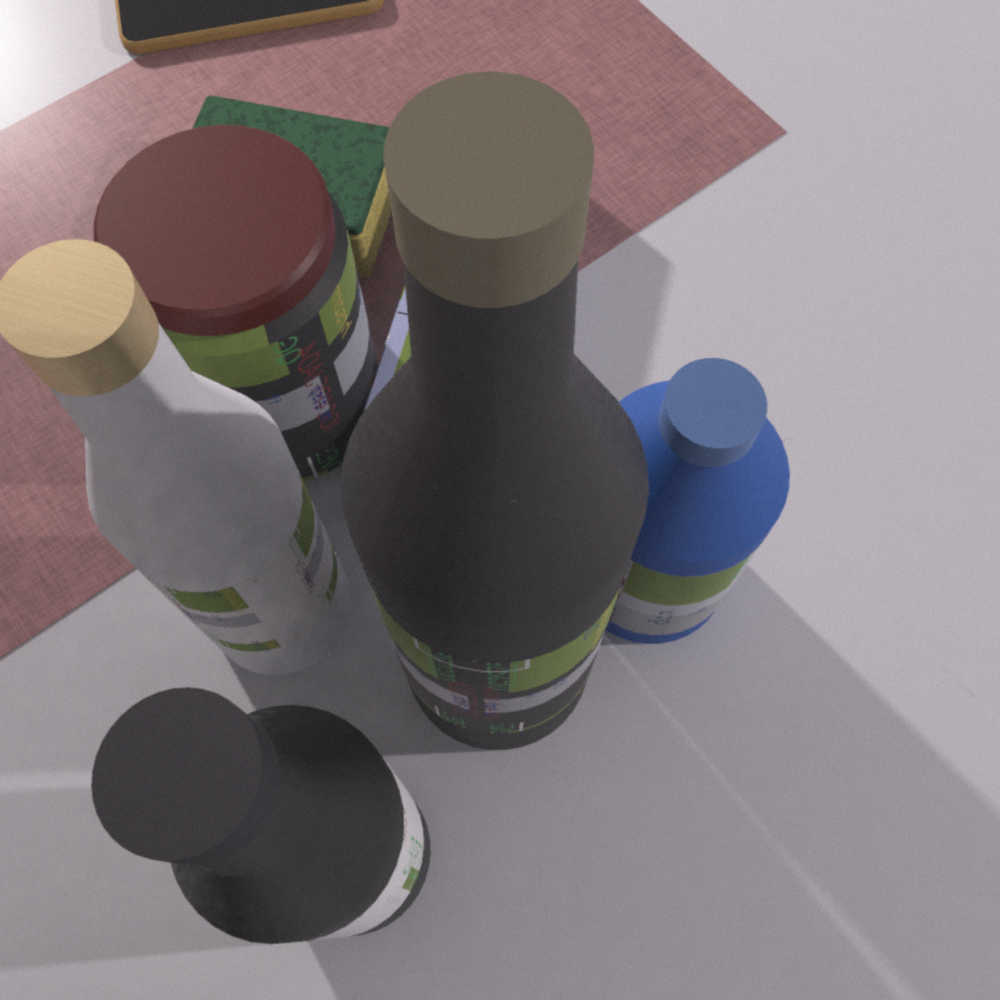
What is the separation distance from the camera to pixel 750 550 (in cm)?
33.5

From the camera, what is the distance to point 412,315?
172mm

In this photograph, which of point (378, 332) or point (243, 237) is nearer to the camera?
point (243, 237)

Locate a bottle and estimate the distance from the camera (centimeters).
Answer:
(698, 497), 31.4 centimeters

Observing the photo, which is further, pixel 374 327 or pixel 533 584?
pixel 374 327

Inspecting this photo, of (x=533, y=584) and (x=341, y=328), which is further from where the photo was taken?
(x=341, y=328)

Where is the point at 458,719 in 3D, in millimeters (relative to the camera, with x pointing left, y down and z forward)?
(15, 78, 359)

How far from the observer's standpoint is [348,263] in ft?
1.191

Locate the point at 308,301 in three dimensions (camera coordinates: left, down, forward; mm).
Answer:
(66, -68, 348)

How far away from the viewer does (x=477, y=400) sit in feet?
0.596

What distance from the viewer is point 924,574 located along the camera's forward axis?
17.16 inches

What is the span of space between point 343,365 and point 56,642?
0.171 m

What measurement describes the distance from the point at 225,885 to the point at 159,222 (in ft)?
0.718

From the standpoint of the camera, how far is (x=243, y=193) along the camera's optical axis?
34.5cm

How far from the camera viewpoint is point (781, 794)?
0.401 meters

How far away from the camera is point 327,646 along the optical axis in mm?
416

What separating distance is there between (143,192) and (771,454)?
228mm
